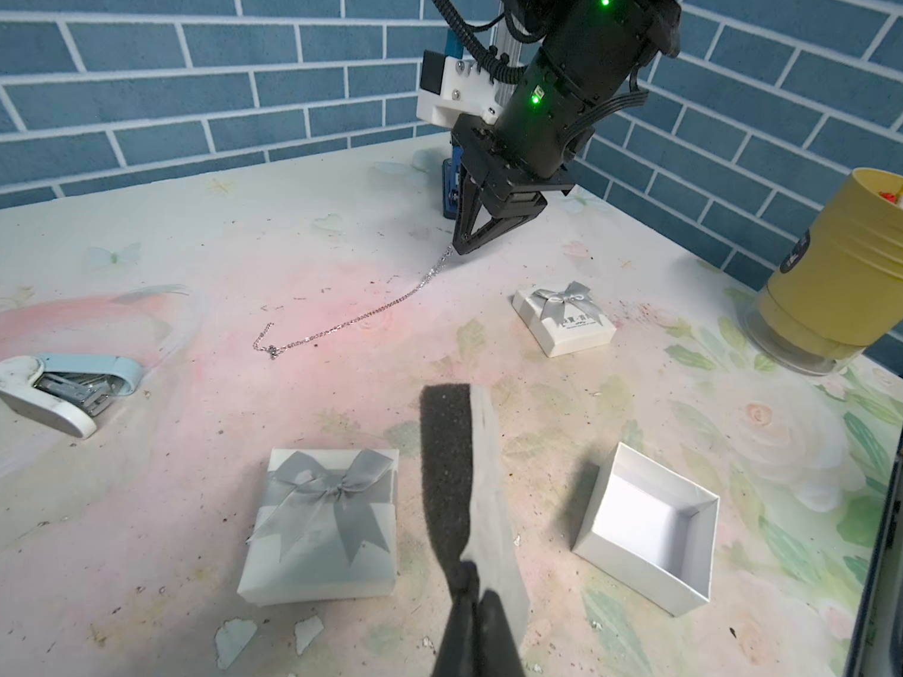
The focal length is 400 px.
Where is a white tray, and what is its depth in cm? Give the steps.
Location: (647, 531)
Edges: (627, 585), (686, 478)
Size in the image = sqrt((686 - 627)^2 + (585 - 478)^2) = 122 px
Real size ≈ 8.1 cm
Distance = focal length * real size / size in the image = 400 * 8.1 / 122 = 26.6 cm
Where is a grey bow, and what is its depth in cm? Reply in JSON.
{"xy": [365, 517], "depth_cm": 20.9}
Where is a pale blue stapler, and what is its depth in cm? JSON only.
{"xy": [64, 385], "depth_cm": 25.2}
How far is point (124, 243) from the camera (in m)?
0.360
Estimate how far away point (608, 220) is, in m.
0.566
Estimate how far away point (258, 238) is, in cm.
39.9
